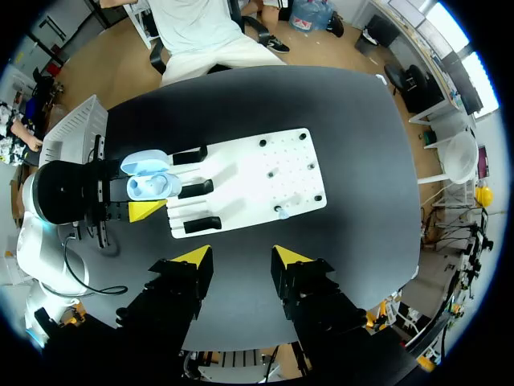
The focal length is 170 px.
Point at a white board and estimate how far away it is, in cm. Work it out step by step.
Location: (245, 197)
Edges: (233, 140), (251, 225)
Apparent size = √((251 - 233)² + (225 - 140)²) = 87 px
Actual size ≈ 15.7 cm
Depth = focal length · actual size / apparent size = 170 · 15.7 / 87 = 30.7 cm
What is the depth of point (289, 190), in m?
0.300
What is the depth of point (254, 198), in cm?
29.8
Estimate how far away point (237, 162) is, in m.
0.302
